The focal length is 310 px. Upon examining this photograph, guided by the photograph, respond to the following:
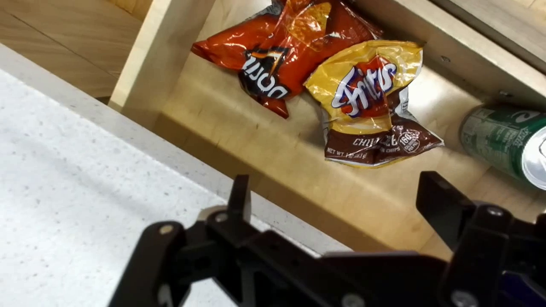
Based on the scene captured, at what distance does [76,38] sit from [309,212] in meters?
0.40

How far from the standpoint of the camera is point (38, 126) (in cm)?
20.8

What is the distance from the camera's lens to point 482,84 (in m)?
0.30

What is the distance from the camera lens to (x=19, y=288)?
0.787 feet

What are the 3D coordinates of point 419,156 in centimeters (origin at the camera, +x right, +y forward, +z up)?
(15.7, 34.2, -0.3)

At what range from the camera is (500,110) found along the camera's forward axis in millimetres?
288

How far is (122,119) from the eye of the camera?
22.6 cm

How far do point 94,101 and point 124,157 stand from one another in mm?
54

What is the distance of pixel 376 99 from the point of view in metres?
0.27

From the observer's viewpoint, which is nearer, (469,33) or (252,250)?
(252,250)

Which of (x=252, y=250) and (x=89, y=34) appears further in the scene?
(x=89, y=34)

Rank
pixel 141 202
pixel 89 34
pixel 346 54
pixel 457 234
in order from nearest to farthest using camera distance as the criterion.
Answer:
1. pixel 457 234
2. pixel 141 202
3. pixel 346 54
4. pixel 89 34

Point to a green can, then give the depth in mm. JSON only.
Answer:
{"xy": [495, 136], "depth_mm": 273}

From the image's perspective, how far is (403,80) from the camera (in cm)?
27.7

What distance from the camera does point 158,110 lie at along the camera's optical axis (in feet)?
1.14

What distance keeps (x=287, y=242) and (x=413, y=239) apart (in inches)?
12.46

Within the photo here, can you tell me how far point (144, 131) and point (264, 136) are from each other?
0.499 ft

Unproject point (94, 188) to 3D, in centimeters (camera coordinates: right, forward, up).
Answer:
(-12.4, 21.5, -2.4)
